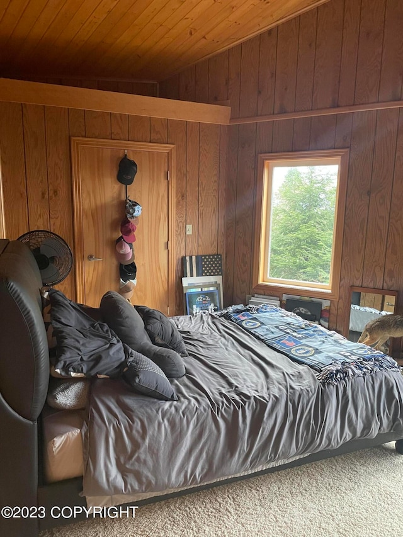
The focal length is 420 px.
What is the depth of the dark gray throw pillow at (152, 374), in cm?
195.1
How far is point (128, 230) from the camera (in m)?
3.971
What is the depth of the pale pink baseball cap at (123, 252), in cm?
399.2
